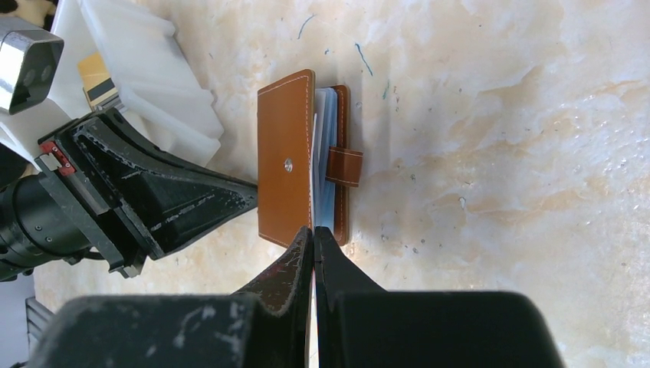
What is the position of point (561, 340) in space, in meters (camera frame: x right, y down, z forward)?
(0.113, 0.074, 0.156)

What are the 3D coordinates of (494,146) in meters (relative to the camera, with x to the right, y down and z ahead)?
(0.085, -0.020, 0.167)

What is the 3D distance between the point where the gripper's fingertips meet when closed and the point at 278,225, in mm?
65

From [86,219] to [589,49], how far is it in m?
0.275

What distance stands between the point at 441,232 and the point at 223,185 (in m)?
0.149

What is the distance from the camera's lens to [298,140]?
0.607 feet

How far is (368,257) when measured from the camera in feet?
0.699

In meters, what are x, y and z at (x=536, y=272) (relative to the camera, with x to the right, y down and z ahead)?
(0.103, 0.042, 0.160)

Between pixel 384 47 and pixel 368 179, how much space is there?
8.0 cm

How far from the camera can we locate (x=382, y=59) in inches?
7.78

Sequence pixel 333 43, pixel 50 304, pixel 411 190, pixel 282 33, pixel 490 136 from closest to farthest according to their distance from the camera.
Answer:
1. pixel 490 136
2. pixel 411 190
3. pixel 333 43
4. pixel 282 33
5. pixel 50 304

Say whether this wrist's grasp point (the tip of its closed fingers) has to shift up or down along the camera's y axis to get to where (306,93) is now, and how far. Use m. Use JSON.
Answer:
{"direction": "up", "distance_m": 0.070}

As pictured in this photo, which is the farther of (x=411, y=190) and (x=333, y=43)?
(x=333, y=43)

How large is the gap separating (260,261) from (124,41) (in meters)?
0.201

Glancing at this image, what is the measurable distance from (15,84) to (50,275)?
0.570 metres

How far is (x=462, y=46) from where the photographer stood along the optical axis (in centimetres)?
17.2

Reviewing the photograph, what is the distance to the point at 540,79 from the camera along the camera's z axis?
154mm

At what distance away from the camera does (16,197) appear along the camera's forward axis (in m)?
0.203

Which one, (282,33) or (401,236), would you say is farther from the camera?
(282,33)

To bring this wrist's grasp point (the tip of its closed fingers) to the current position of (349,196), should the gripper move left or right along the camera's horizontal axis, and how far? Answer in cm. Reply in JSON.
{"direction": "right", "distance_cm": 2.0}

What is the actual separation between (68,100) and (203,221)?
0.207 metres

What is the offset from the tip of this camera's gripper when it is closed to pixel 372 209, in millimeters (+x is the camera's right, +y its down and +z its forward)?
(33, -6, 60)

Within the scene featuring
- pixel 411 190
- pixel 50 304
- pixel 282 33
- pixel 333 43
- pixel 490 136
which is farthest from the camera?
pixel 50 304

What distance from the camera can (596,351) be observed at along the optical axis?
14.9cm

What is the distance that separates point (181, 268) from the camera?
1.113 ft

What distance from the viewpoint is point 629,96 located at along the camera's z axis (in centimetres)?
13.6

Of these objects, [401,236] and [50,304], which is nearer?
[401,236]
